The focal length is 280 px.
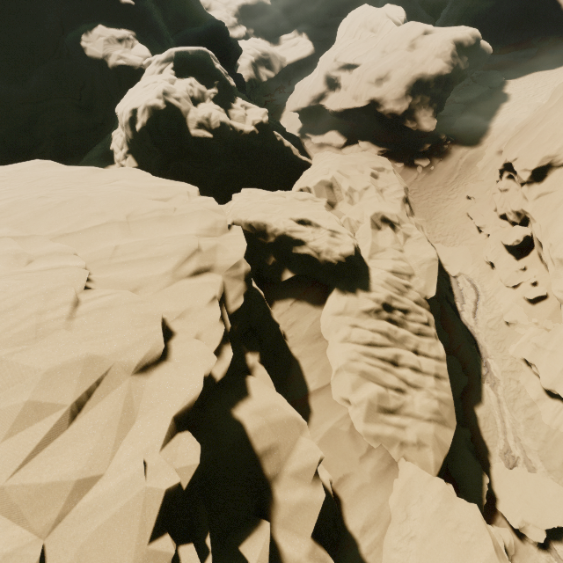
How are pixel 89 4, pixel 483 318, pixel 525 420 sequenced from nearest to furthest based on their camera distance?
pixel 525 420 < pixel 483 318 < pixel 89 4

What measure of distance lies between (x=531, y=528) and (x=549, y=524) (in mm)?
644

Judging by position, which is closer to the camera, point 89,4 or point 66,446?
point 66,446

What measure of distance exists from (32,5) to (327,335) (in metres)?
28.8

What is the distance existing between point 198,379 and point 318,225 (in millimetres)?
8651

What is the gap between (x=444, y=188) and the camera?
71.2 ft

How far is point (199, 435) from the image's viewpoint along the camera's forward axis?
5906 mm

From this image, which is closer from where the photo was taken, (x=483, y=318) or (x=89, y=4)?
(x=483, y=318)

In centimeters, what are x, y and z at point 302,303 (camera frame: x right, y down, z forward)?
(85, 92, 1151)

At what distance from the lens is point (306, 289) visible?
465 inches

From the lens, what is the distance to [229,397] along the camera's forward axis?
265 inches

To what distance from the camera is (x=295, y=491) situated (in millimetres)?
6332

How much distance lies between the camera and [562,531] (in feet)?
33.9

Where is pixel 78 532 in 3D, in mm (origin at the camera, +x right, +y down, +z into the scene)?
(-2804, 3473, 3893)

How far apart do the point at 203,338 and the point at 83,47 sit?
22.0 metres

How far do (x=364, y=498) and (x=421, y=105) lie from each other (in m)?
28.0

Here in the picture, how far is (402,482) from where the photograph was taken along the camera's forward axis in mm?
8547

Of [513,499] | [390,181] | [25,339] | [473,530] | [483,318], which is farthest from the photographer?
[390,181]

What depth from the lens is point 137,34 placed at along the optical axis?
60.8ft

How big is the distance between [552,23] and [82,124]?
46.7 metres

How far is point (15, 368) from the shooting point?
4828 millimetres

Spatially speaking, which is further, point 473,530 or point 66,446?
point 473,530

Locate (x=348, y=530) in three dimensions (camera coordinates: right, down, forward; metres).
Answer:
(1.76, 6.54, 7.38)
